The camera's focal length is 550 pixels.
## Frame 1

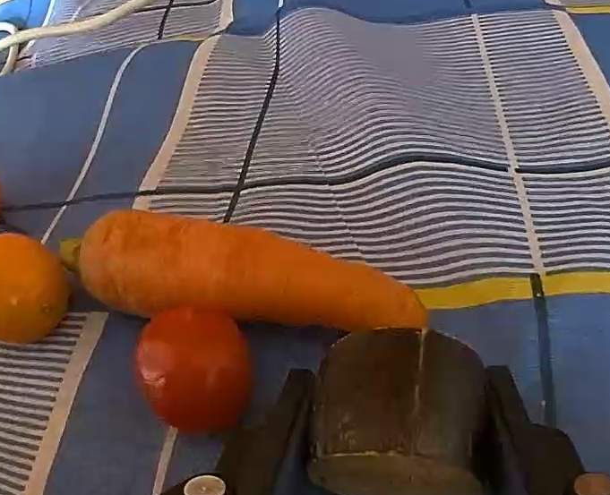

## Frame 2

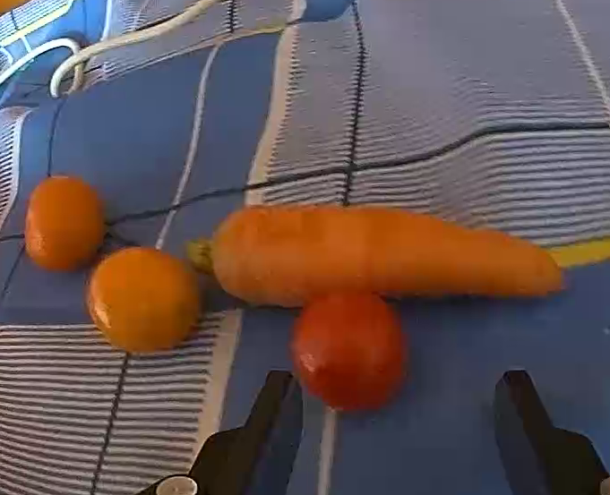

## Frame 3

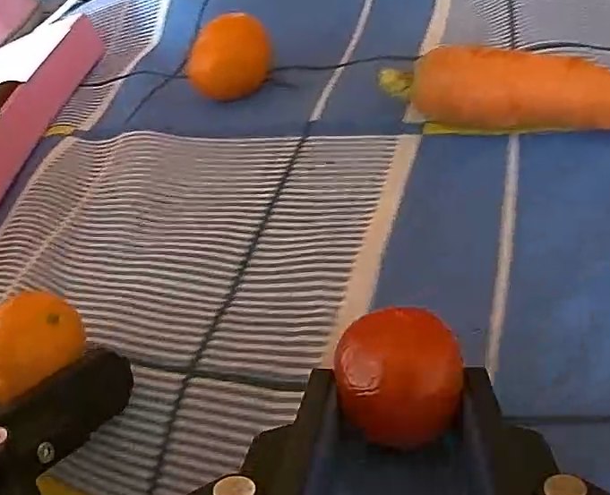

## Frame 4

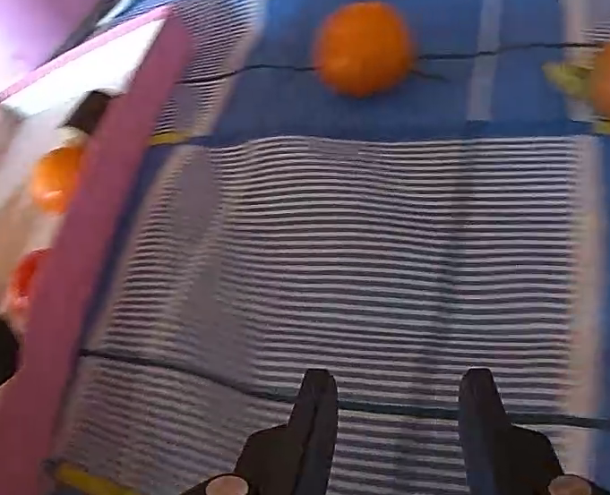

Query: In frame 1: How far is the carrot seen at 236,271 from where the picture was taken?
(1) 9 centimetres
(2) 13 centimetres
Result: 2
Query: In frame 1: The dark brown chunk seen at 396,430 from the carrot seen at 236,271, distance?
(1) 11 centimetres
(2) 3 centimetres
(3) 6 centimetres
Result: 3
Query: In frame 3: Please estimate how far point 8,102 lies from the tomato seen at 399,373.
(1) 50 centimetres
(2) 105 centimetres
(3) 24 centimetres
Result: 3
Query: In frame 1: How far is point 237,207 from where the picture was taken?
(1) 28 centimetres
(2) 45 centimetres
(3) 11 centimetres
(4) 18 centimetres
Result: 4
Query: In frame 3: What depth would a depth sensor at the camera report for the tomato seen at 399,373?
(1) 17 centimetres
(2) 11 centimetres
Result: 2
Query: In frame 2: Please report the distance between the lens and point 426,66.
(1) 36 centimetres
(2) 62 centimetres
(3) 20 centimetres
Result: 3
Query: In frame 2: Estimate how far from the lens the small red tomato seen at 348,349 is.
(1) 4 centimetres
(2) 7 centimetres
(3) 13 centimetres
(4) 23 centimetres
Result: 3
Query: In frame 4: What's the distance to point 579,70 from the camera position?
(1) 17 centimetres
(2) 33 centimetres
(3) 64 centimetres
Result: 1
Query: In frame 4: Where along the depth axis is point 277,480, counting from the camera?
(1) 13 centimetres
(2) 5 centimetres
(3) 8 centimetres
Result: 3
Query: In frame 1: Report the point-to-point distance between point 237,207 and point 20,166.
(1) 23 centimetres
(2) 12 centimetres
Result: 2
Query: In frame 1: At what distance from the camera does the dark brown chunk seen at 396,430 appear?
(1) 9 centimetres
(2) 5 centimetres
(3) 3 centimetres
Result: 1
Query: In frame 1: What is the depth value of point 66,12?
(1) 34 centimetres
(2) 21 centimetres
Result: 1
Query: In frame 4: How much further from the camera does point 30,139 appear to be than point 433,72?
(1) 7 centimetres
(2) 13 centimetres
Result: 2
